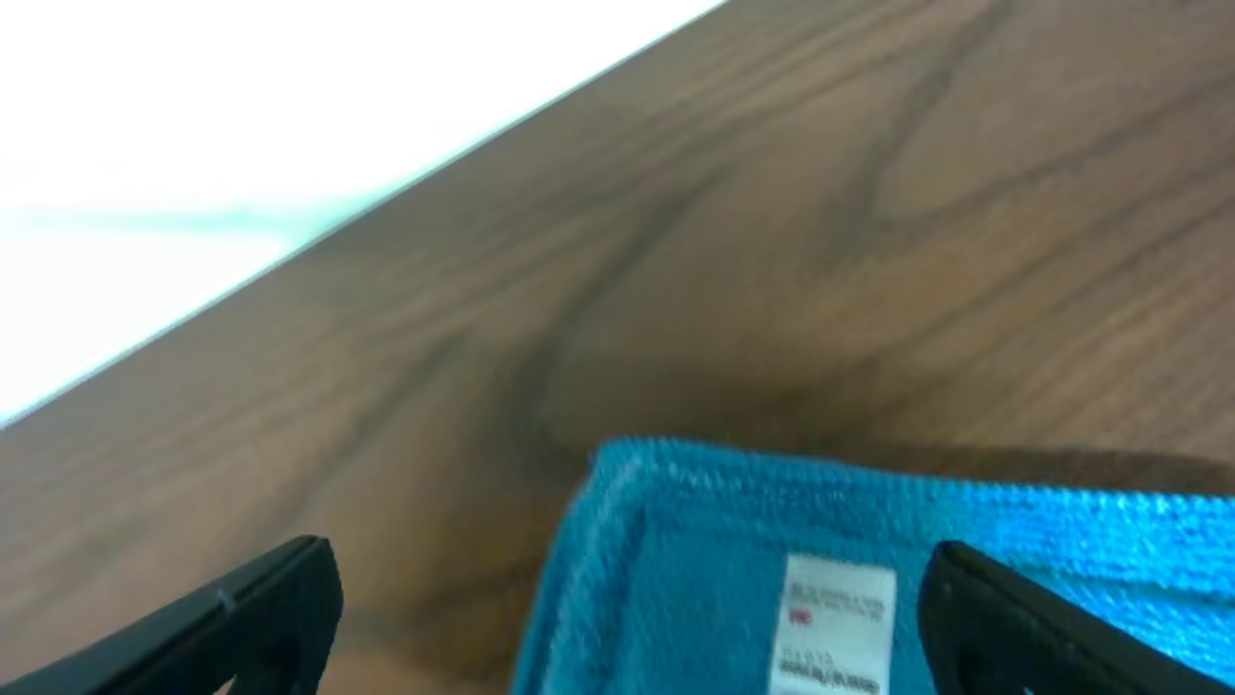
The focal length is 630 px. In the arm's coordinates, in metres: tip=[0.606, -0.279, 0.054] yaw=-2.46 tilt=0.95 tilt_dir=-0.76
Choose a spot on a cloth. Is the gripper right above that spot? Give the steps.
Cloth: at (695, 562)
Spot straight below the gripper: (656, 603)
Gap right in the picture ≈ 0.009 m
Gap up in the picture ≈ 0.008 m
Picture right, in the arm's axes = (cos(yaw), sin(yaw)) = (cos(-2.46), sin(-2.46)) = (-0.777, -0.630)
Picture up, in the arm's axes = (-sin(yaw), cos(yaw)) = (0.630, -0.777)
Move = gap right · picture right + gap up · picture up = 0.009 · (-0.777, -0.630) + 0.008 · (0.630, -0.777) = (-0.002, -0.012) m
Goal = tip + move = (0.606, -0.279) + (-0.002, -0.012) = (0.604, -0.291) m
Length of the move = √((-0.002)² + (-0.012)²) = 0.012 m
Lined up (within 0.02 m)? 0.012 < 0.02, so yes
